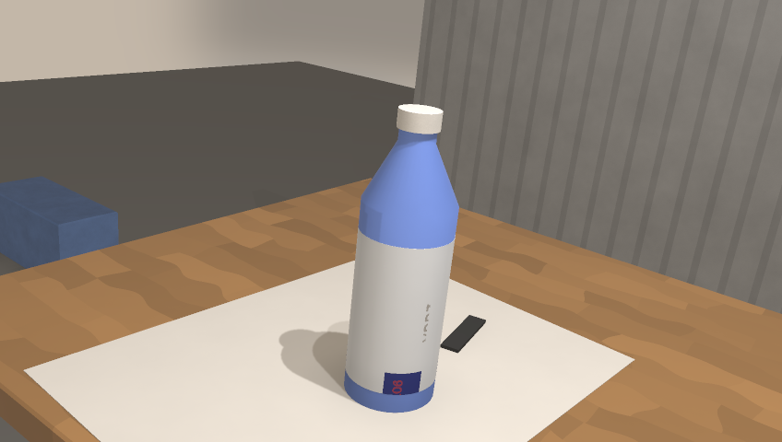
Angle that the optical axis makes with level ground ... 20 deg
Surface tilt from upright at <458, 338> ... 90 deg
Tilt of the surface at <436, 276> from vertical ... 0 deg
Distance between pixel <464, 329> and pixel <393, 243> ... 20 cm
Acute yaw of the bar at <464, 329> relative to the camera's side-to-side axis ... 63 deg
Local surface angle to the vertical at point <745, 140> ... 0 deg
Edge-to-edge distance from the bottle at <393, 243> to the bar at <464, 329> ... 5 cm
